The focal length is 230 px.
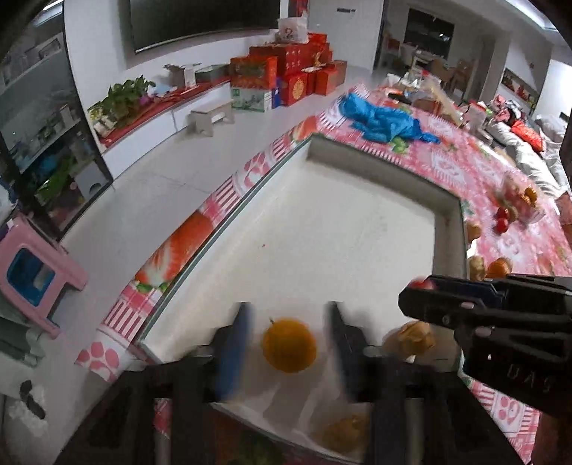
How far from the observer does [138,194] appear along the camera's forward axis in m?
1.062

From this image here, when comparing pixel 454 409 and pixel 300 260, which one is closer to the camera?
pixel 454 409

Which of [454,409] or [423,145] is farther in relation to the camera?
[423,145]

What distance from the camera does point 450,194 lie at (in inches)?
9.04

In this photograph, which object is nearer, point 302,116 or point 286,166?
point 286,166

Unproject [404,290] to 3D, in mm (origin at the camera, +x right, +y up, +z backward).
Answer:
(70, -34, -120)

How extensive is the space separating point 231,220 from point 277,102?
1909 millimetres

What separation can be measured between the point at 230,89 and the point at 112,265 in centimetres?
158.0

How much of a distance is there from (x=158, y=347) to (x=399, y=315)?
0.192 m

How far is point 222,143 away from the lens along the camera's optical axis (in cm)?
137.4

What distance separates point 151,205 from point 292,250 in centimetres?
107.5

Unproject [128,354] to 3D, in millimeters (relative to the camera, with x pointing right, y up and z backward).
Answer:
(-126, -94, -132)

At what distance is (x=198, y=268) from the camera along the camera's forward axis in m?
0.162

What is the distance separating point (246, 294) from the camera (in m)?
0.178

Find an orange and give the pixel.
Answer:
[289, 345]

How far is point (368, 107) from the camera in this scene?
41.4 cm

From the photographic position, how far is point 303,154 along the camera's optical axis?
27.4 centimetres

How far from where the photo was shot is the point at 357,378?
68 mm
